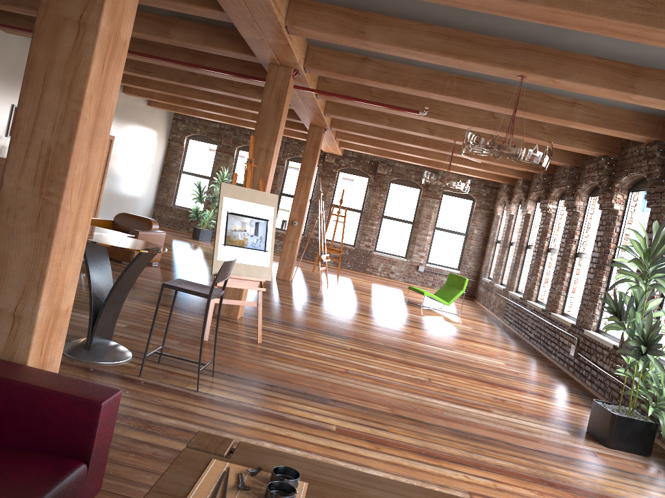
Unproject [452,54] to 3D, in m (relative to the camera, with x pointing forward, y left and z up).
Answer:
(5.25, -1.09, 1.53)

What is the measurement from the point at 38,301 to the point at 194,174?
47.1ft

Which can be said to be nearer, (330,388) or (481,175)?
(330,388)

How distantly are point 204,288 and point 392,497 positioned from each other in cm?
274

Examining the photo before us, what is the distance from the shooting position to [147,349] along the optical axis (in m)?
4.28

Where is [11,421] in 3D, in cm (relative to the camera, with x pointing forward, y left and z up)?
(225, 126, -78)

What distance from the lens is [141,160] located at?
586 inches

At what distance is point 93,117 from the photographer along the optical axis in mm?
2563

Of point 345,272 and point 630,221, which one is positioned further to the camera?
point 345,272

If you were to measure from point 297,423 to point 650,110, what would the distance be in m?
5.20

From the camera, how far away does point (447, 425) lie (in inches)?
186

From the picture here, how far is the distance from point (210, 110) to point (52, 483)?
11.5m

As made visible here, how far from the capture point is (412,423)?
15.0 ft

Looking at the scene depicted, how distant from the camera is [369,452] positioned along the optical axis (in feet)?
12.5

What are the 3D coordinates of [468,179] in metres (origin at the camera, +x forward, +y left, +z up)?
(9.44, -2.23, 0.71)

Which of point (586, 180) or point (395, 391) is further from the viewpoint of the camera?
point (586, 180)

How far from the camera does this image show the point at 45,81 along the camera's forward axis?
8.12ft

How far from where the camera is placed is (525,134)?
4964mm

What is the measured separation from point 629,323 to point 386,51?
11.1 feet

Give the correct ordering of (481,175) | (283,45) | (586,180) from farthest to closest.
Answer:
(481,175), (586,180), (283,45)

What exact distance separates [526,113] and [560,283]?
3.84m

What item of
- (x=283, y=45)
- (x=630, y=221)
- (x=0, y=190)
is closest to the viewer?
(x=0, y=190)

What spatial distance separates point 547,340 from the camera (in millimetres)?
9283
